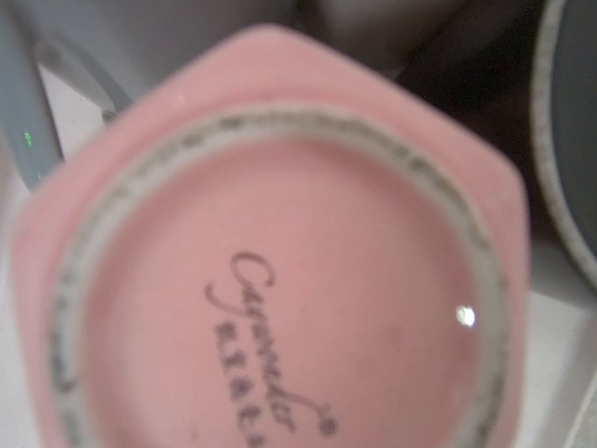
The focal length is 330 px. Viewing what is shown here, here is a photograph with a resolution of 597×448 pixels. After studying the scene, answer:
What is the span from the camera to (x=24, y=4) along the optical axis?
2.08 inches

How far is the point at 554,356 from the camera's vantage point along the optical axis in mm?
158

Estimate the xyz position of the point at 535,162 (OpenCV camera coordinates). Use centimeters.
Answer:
(3.6, -0.8, 5.0)

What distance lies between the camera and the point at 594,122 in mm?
50

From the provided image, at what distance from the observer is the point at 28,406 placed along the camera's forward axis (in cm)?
14.0

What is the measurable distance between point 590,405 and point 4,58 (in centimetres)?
25.4

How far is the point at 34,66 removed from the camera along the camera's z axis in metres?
0.06

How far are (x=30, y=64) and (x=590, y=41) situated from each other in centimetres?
9.1

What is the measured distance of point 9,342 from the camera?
138 millimetres

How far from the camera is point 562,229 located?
5.1 cm

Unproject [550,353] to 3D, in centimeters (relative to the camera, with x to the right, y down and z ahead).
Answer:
(12.3, 6.0, 15.7)

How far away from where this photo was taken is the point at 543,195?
5.1cm

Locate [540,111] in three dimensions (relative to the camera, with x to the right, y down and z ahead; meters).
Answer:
(0.035, -0.015, 0.049)

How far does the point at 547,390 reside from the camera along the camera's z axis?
158 millimetres
